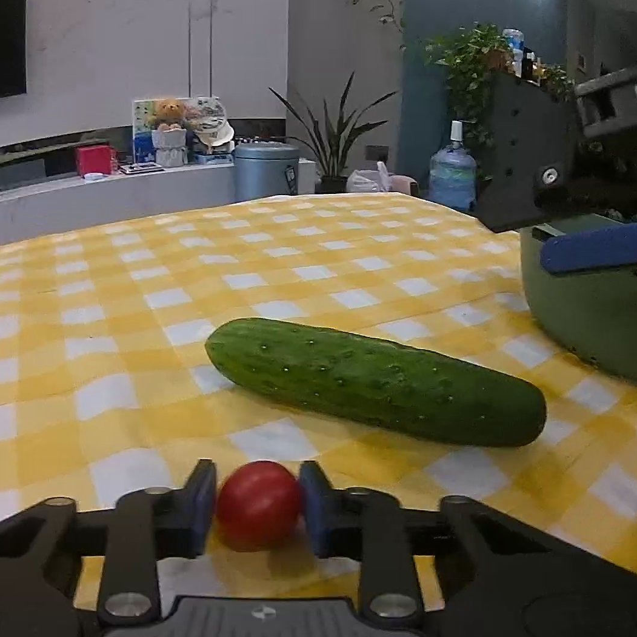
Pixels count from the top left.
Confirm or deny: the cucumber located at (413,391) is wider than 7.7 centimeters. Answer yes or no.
no
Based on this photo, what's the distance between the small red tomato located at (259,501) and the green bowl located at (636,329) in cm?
23.5 centimeters
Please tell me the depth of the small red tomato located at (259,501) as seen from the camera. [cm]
12.7 centimeters
